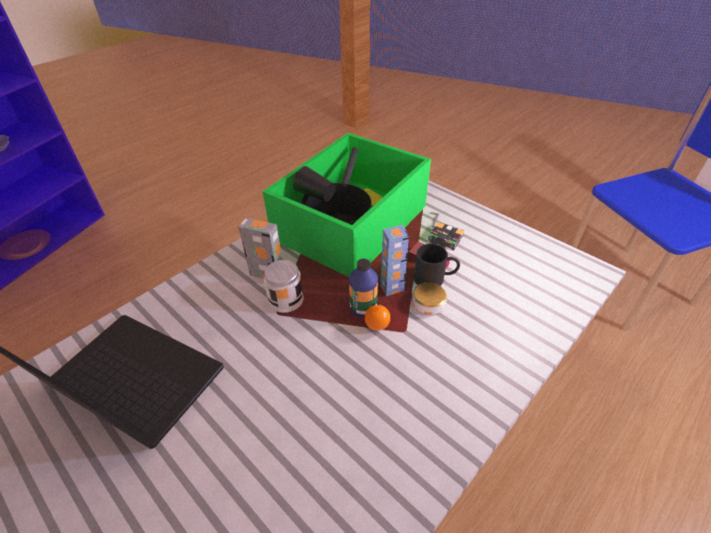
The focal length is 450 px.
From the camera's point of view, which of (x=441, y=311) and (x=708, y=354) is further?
(x=708, y=354)

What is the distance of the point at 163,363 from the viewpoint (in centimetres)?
102.0

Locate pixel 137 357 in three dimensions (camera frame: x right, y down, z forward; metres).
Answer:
(-0.496, 0.207, 1.033)

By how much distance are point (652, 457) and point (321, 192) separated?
1396 mm

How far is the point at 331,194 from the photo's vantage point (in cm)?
127.6

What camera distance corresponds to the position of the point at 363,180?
5.022 feet

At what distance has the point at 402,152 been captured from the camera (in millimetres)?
1370

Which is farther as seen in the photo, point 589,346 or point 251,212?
point 251,212

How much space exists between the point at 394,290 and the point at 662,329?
1.406 metres

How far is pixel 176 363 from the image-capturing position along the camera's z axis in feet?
3.344

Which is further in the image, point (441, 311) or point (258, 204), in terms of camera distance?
point (258, 204)

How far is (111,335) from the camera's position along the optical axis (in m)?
1.080

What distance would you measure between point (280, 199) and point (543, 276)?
73.3 centimetres

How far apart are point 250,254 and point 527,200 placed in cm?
190.9

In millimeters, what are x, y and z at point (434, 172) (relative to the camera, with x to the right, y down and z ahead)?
(485, -578, 2802)

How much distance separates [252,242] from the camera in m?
1.143

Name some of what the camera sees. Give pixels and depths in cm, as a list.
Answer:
- laptop [132,378]: 99.2 cm
- can [429,298]: 112.2 cm
- box [259,245]: 114.1 cm

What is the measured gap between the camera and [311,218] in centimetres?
117.4
